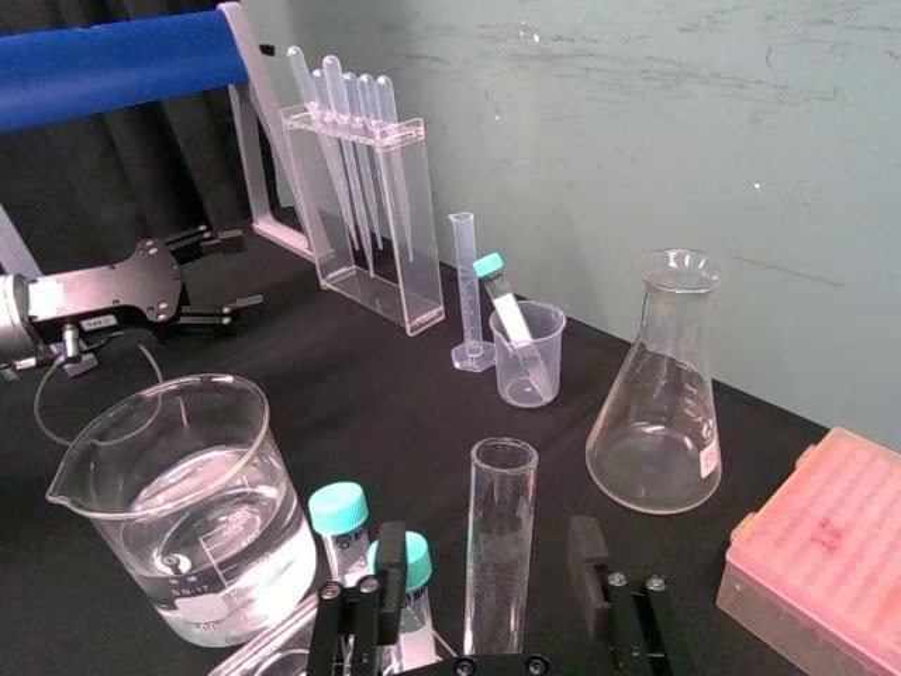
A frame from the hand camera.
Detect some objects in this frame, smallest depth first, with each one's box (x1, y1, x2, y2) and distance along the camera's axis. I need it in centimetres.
- vial with teal cap: [369, 531, 438, 676]; 20.2 cm
- vial with teal cap: [308, 482, 369, 587]; 21.3 cm
- pink pipette tip box: [717, 428, 901, 676]; 25.3 cm
- glass beaker: [46, 375, 317, 646]; 29.8 cm
- glass beaker: [586, 249, 725, 514]; 32.8 cm
- plastic pipette: [473, 254, 553, 401]; 41.3 cm
- small plastic beaker: [490, 301, 566, 408]; 42.1 cm
- plastic pipette: [376, 75, 414, 262]; 43.6 cm
- plastic pipette: [358, 73, 383, 248]; 45.2 cm
- plastic pipette: [344, 73, 382, 248]; 46.7 cm
- plastic pipette: [322, 55, 374, 276]; 47.8 cm
- blue roll: [0, 10, 248, 132]; 49.1 cm
- plastic pipette: [311, 69, 331, 113]; 49.4 cm
- plastic pipette: [449, 213, 494, 372]; 49.8 cm
- clear acrylic rack: [282, 104, 445, 337]; 51.8 cm
- plastic pipette: [287, 46, 359, 249]; 52.6 cm

